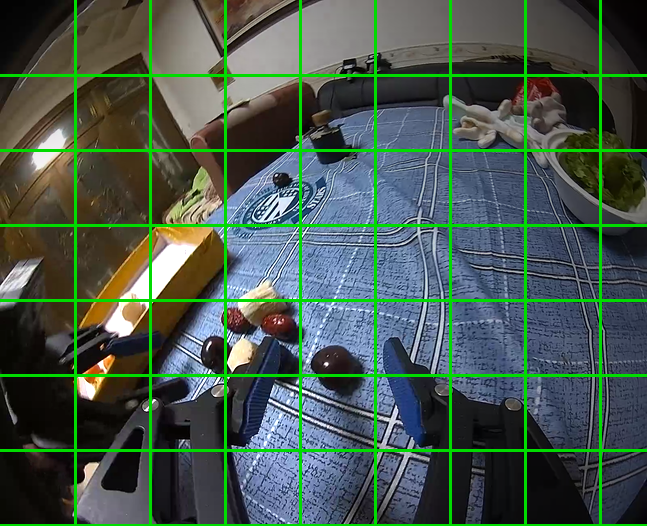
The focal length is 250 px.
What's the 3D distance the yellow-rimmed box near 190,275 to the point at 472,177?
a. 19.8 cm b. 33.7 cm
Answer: b
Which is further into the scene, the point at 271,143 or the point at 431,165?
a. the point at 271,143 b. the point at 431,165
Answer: a
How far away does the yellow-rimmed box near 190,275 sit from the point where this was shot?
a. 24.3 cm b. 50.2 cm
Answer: a
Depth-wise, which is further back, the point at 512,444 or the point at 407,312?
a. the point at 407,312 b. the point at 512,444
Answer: a
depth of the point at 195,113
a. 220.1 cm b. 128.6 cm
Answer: a
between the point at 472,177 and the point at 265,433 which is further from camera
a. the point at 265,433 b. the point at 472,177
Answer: b
